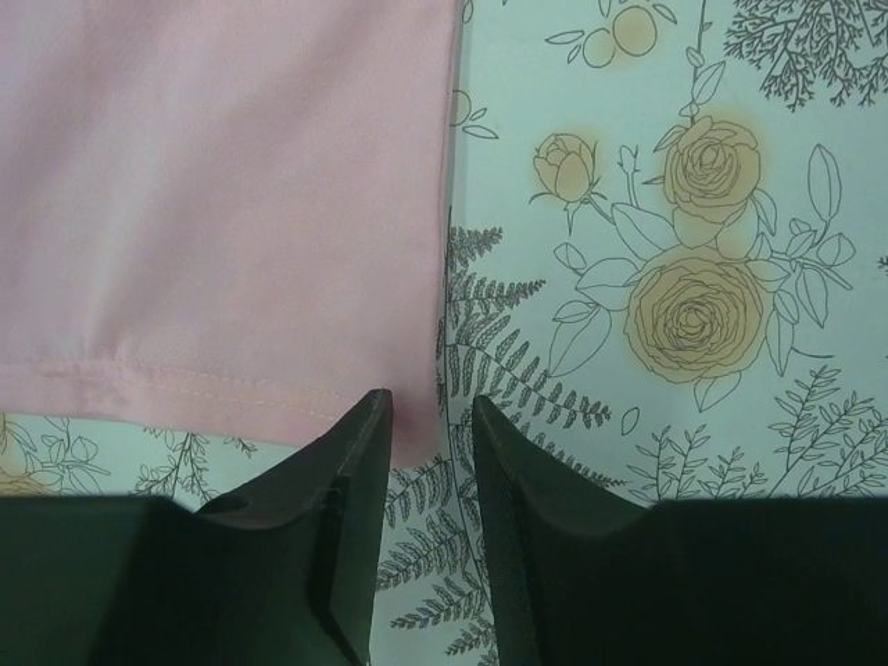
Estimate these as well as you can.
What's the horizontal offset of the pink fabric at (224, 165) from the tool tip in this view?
From here, 6.1cm left.
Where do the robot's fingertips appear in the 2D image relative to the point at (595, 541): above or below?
The robot's fingertips appear above the point at (595, 541) in the 2D image.
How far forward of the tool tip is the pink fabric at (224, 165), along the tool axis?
About 5.9cm.
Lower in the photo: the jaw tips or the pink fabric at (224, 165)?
In the photo, the jaw tips appear lower than the pink fabric at (224, 165).
